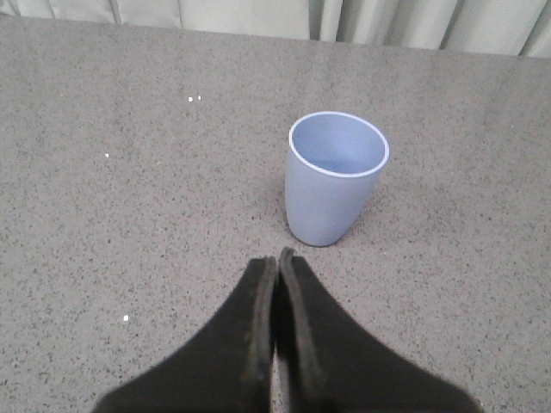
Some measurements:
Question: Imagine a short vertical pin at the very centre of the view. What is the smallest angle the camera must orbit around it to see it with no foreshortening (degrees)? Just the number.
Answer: 48

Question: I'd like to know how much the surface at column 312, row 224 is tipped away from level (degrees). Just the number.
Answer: 81

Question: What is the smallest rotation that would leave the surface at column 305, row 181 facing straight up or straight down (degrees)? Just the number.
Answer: 83

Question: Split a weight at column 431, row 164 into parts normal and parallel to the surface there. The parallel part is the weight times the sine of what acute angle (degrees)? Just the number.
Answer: 0

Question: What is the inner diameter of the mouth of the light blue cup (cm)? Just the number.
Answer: 7.4

